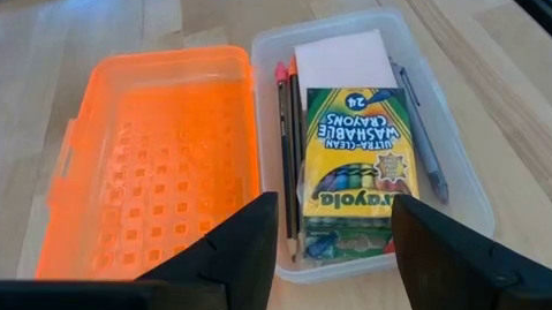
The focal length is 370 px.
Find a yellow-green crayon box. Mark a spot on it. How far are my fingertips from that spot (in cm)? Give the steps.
Where the fingertips would meet: pixel (337, 213), depth ≈ 11.0 cm
Yellow-green crayon box: pixel (360, 157), depth ≈ 24.1 cm
Ahead = object depth − fingertip depth = 24.1 − 11.0 = 13.1 cm
Right of the fingertips ≈ 2.7 cm
Down from the fingertips ≈ -1.3 cm
Total distance = √(ahead² + right² + down²) = √(13.1² + 2.7² + (-1.3)²) = 13.4 cm
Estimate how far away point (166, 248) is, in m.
0.26
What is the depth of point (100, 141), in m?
0.30
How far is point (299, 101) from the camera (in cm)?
31.3
